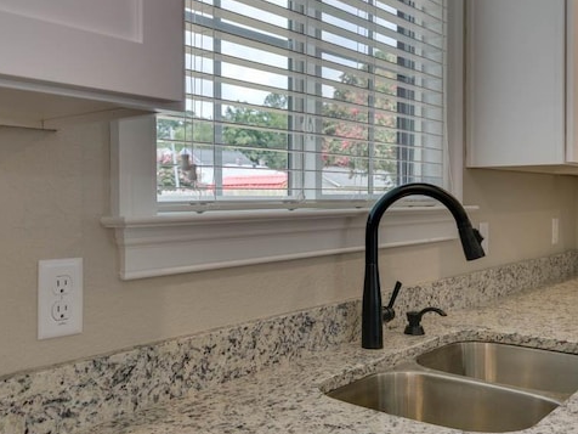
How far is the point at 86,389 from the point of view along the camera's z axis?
88cm

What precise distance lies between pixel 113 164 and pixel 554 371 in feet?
3.70

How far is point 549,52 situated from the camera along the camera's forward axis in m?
1.74

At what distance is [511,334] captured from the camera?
1490mm

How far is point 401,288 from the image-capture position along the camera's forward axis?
1559 millimetres

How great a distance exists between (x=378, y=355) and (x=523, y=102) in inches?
39.0

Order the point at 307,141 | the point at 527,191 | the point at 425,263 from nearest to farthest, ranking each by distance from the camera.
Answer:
the point at 307,141, the point at 425,263, the point at 527,191

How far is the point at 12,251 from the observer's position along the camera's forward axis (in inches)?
31.7

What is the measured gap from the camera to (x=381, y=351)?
129 centimetres

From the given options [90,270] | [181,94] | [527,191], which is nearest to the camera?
[181,94]

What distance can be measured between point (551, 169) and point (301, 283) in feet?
4.06

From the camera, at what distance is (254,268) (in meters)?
1.18

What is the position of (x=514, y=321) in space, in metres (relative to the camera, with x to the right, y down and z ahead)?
(0.62, 0.29, 1.63)

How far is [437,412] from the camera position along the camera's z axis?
1.24m

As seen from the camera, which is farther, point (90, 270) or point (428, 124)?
point (428, 124)

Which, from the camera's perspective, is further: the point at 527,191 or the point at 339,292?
the point at 527,191

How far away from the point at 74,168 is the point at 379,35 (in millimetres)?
1007

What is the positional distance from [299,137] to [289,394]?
23.4 inches

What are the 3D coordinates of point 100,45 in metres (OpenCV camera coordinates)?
(-0.19, -0.18, 0.58)

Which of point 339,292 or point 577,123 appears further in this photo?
point 577,123

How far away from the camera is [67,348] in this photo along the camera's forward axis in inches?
34.5

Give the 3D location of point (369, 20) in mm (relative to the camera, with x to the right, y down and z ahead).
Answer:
(212, -518, 1525)

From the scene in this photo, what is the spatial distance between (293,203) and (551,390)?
0.78 meters
